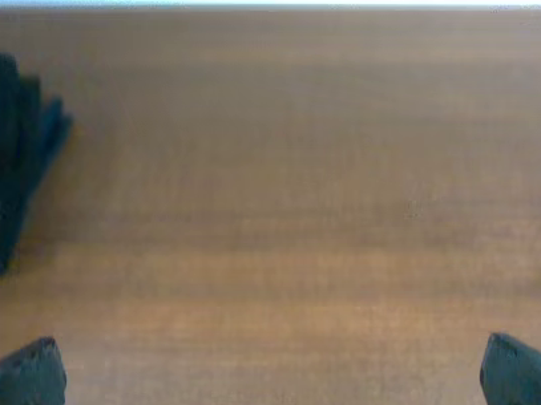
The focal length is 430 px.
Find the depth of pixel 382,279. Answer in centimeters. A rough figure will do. 37 cm
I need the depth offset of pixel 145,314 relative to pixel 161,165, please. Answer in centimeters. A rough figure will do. -10 cm
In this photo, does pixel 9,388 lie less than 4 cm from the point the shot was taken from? no
